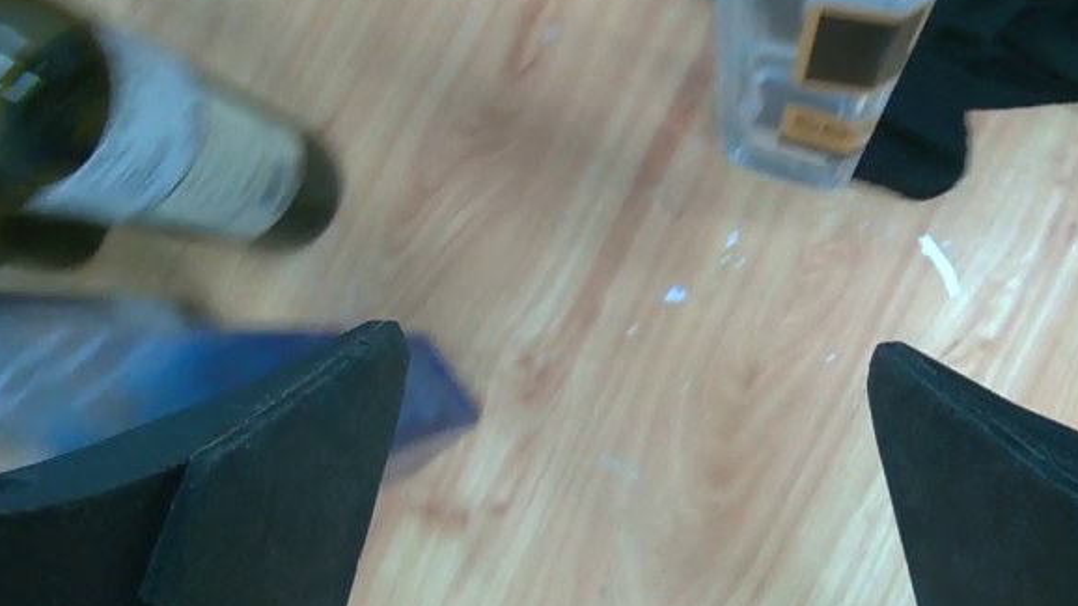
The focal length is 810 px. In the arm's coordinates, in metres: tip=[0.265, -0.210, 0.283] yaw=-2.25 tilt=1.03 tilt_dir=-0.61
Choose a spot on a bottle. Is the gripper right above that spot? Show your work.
Bottle: pixel (43, 118)
Spot straight below the gripper: (701, 365)
Offset right in the image ≈ -0.203 m
Offset up in the image ≈ 0.074 m
Image right, in the arm's axes = (cos(yaw), sin(yaw)) = (cos(-2.25), sin(-2.25)) = (-0.628, -0.778)
Image up, in the arm's axes = (-sin(yaw), cos(yaw)) = (0.778, -0.628)
Move = offset right × image right + offset up × image up = -0.203 × (-0.628, -0.778) + 0.074 × (0.778, -0.628) = (0.185, 0.111) m
New position = tip + move = (0.265, -0.210) + (0.185, 0.111) = (0.450, -0.099) m
Distance to move = √(0.185² + 0.111²) = 0.216 m
Lined up (within 0.02 m)? 0.216 ≥ 0.02, so no
